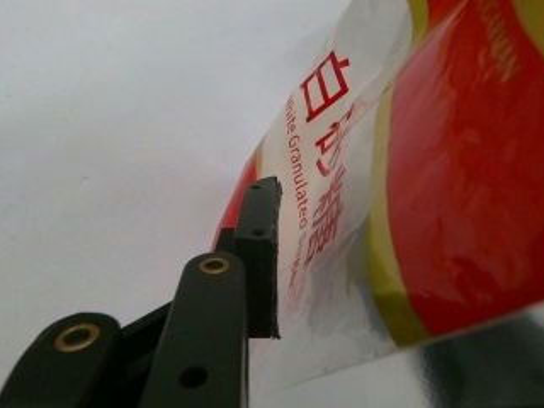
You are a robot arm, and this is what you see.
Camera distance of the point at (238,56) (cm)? 27.1 cm
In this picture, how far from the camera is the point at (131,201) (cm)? 19.5 cm
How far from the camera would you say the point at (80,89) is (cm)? 21.8 cm
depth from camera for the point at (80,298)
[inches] 6.6 in
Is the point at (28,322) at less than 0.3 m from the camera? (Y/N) Y
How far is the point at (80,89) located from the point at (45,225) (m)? 0.088 m
